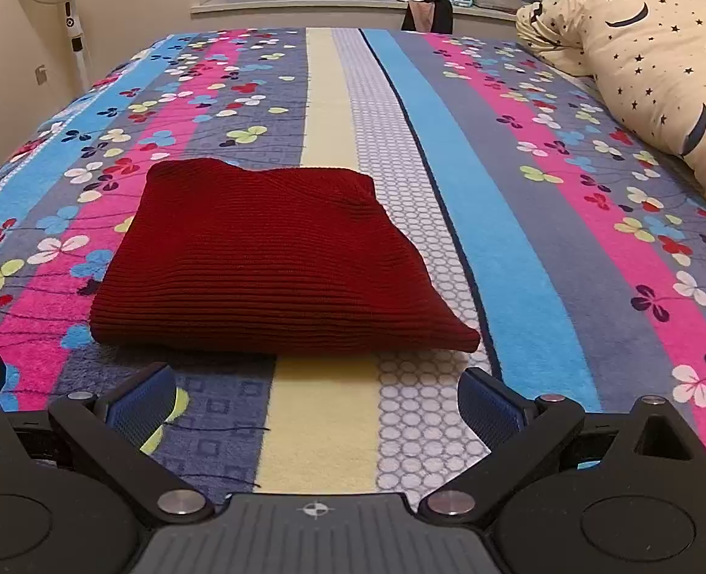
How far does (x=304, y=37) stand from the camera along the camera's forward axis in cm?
136.2

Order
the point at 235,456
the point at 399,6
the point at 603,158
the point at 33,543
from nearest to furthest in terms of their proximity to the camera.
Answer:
1. the point at 33,543
2. the point at 235,456
3. the point at 603,158
4. the point at 399,6

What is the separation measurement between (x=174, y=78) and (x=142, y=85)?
0.282 feet

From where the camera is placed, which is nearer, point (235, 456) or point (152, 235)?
point (235, 456)

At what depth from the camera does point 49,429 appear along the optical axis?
0.074 m

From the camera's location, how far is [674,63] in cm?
73.4

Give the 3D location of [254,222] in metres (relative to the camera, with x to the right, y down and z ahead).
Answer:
(-0.095, -0.062, 0.430)

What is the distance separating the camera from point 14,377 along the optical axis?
1.146 ft

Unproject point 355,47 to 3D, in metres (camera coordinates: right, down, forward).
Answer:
(0.019, -0.737, 1.280)

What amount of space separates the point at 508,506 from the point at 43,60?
2421mm

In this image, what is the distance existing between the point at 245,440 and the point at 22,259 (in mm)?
394

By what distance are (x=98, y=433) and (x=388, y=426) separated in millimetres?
309

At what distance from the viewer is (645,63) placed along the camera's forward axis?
2.677ft

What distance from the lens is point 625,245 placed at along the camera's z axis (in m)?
0.577

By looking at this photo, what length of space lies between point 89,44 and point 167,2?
447 millimetres

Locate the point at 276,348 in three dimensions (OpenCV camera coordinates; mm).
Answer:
(-64, 52, 380)

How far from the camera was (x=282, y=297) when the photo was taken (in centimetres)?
36.6

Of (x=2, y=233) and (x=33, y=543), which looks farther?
(x=2, y=233)

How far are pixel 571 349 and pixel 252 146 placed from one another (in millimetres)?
571

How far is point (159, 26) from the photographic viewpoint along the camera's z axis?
1.786 meters

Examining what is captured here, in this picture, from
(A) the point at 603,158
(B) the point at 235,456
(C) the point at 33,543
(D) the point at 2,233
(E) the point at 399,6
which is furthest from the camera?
(E) the point at 399,6

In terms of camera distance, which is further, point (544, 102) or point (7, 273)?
point (544, 102)

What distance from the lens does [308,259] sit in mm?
390
